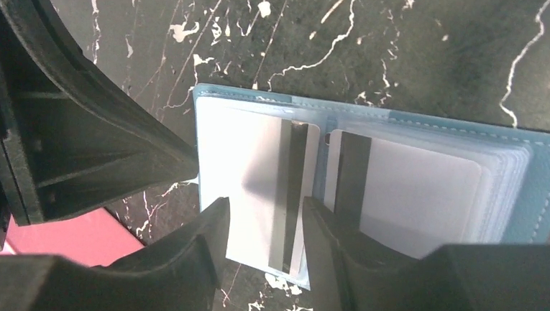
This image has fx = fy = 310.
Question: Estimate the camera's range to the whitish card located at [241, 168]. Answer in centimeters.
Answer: Roughly 16.7 cm

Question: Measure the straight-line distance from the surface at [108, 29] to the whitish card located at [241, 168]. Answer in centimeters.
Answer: Roughly 13.1 cm

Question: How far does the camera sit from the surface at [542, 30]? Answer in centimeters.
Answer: Roughly 9.6 cm

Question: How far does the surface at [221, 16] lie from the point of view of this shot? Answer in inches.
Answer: Roughly 6.0 in

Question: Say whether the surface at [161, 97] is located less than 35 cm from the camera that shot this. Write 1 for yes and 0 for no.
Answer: 1

